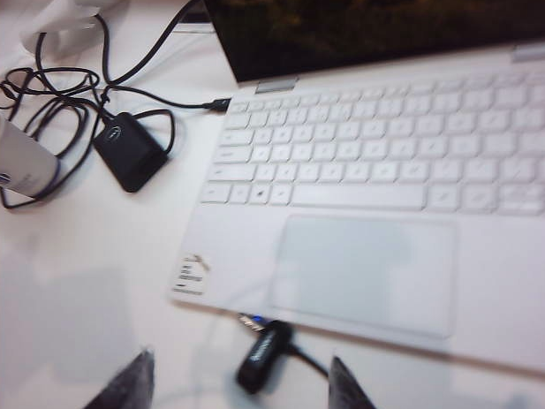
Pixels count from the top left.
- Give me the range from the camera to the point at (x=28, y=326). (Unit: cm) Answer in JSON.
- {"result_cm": 39.0}
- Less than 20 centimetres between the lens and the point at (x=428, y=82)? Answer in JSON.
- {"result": false}
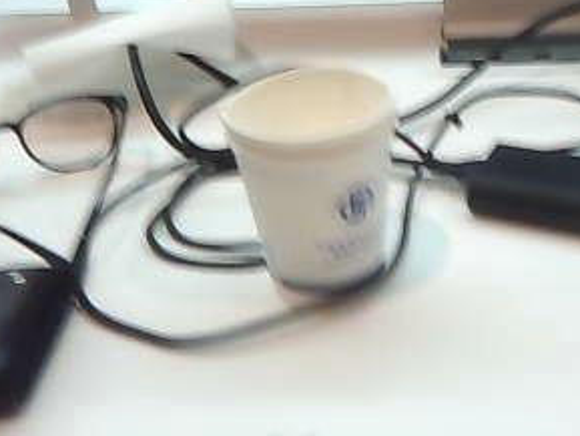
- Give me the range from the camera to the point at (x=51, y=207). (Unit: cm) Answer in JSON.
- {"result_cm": 53.0}
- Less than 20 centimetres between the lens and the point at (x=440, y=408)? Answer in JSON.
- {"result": false}
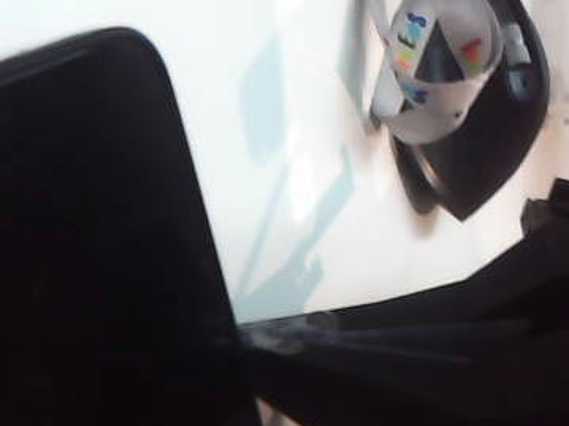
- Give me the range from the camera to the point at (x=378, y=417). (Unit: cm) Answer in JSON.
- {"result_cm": 15.3}
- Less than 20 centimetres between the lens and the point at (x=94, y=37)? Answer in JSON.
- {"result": true}
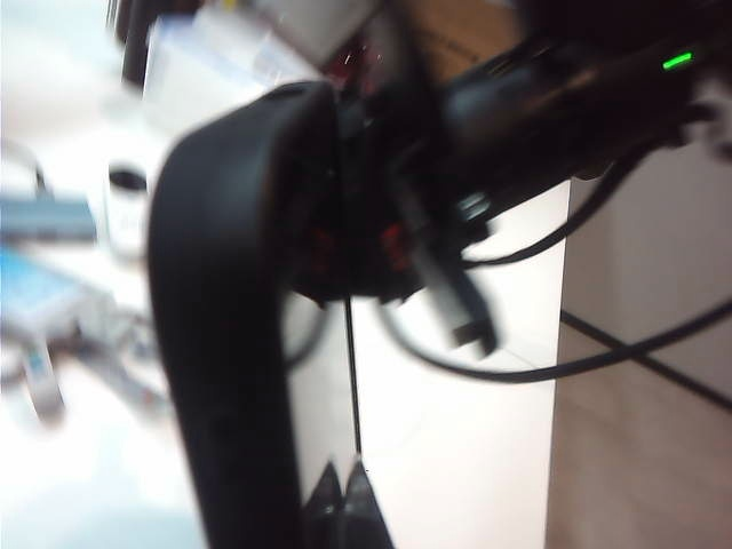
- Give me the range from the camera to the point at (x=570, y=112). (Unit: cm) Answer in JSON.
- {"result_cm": 18.9}
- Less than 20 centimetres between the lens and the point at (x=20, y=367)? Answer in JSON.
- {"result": false}
